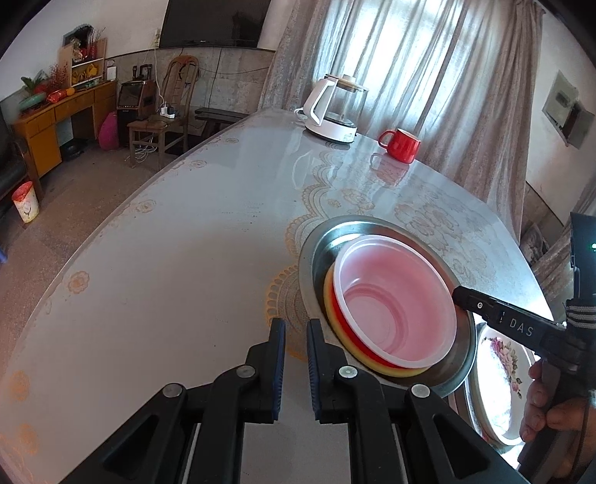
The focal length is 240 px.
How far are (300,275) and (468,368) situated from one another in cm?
15.2

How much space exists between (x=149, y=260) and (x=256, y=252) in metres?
0.104

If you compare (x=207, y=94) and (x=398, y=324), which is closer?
(x=398, y=324)

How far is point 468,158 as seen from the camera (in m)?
1.365

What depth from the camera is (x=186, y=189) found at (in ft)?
0.894

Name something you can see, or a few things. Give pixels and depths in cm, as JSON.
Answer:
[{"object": "pink-white bowl", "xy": [392, 302], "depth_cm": 20.7}, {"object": "steel basin", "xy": [373, 227], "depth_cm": 22.3}]

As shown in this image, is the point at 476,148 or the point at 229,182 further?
the point at 476,148

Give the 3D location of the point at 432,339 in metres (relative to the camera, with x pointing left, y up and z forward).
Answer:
(-0.106, -0.074, 0.153)

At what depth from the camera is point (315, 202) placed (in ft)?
1.065

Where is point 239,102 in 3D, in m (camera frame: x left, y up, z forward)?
(0.480, 1.180, 1.694)

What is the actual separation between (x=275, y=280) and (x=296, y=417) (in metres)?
0.118

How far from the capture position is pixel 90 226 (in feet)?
3.414

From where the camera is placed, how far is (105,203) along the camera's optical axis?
3.942 ft

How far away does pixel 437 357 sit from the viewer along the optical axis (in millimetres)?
126

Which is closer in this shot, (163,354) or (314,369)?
(314,369)

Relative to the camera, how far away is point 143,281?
16.9 centimetres

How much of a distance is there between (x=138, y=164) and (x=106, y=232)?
1.928 m

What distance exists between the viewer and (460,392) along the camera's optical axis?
12.7 cm
